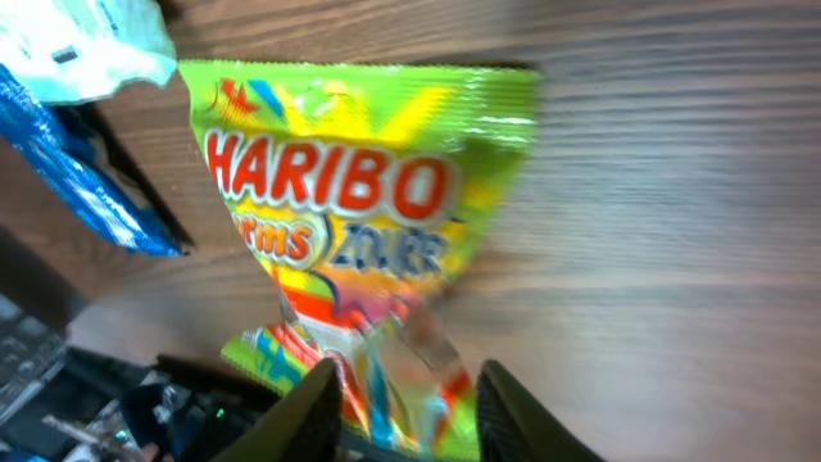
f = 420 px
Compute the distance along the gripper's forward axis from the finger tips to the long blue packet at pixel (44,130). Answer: 12 centimetres
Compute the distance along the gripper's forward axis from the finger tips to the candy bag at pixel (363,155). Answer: 7 centimetres
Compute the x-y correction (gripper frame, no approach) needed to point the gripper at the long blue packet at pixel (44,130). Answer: left 17 centimetres, then up 3 centimetres
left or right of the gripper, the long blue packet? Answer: left
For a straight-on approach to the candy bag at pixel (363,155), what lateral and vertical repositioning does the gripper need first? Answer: left 2 centimetres, then up 3 centimetres
